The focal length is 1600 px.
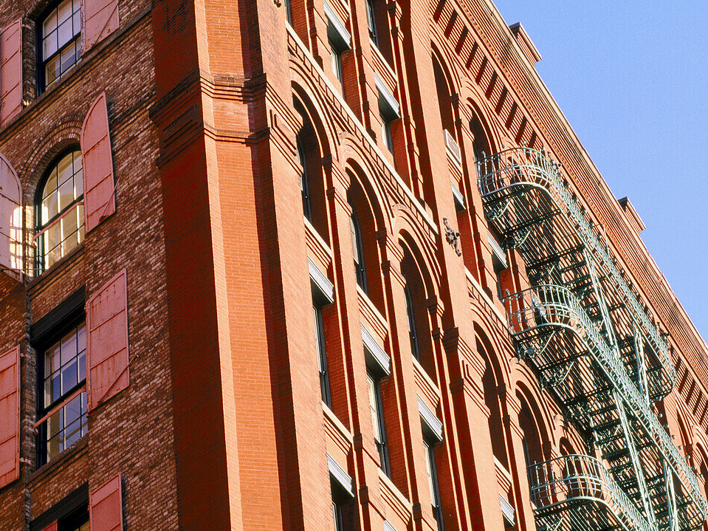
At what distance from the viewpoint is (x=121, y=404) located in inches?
950

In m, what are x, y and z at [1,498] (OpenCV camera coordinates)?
(-5.53, 3.66, 25.23)

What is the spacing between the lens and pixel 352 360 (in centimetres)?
2638

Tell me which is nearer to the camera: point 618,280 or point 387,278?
point 387,278

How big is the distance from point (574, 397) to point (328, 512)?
600 inches

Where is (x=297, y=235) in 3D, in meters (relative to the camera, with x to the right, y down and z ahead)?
(-0.90, -0.47, 25.46)

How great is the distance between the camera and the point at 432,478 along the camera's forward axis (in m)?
29.3

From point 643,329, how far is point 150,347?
2283cm

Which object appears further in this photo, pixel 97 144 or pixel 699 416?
pixel 699 416

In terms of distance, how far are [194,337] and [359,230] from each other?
25.4 ft

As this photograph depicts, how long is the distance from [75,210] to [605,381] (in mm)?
14246

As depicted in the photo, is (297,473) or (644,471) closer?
(297,473)

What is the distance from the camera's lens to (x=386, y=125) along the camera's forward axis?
34183 millimetres

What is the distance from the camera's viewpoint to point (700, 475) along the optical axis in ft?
152

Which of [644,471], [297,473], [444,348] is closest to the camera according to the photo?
[297,473]

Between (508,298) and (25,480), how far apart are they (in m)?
14.7

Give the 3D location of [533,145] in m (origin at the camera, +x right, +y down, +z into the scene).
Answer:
(4.77, -3.20, 42.62)

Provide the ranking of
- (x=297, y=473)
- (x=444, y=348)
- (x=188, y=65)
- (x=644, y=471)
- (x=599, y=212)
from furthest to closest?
(x=599, y=212), (x=644, y=471), (x=444, y=348), (x=188, y=65), (x=297, y=473)

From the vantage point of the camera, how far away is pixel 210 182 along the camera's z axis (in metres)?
24.5

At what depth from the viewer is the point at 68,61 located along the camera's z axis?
98.7 ft

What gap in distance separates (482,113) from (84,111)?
14126mm

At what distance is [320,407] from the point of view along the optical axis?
23.9 meters

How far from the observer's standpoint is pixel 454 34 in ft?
130
